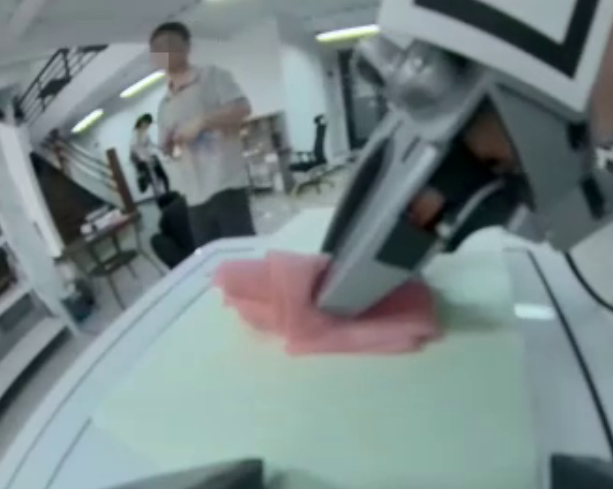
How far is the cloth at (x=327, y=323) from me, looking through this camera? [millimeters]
About 146 millimeters from the camera.
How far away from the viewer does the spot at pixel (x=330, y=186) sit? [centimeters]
Its depth is about 450.8 centimeters.
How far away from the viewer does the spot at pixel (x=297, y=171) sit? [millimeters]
Depth: 4504 millimeters.
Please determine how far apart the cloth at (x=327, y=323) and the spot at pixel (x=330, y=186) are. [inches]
approx 176.2 inches
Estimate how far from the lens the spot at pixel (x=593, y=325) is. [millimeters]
It's about 160 millimeters away.
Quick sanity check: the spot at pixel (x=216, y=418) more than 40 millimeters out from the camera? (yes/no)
Yes.
